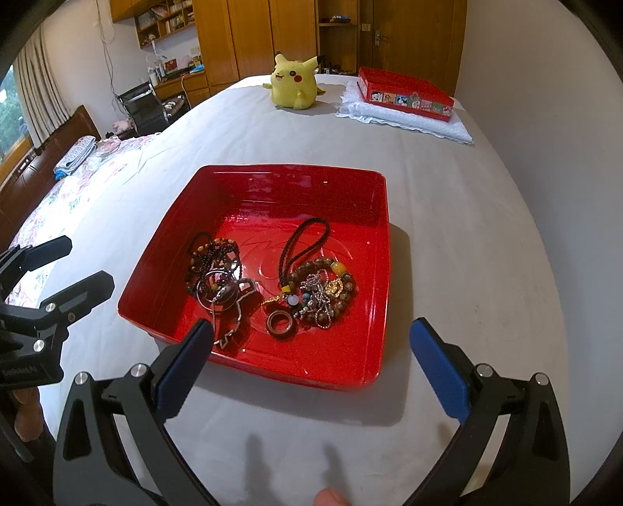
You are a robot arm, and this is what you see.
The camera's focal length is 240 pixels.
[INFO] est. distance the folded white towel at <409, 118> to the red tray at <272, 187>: 16 in.
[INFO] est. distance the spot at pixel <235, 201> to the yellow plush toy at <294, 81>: 15 in.
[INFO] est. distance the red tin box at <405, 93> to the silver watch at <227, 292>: 23 in.
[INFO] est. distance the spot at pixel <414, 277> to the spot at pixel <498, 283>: 5 in.
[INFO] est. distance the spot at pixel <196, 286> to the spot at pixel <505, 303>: 15 in.
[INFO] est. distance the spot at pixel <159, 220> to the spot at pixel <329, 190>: 11 in.
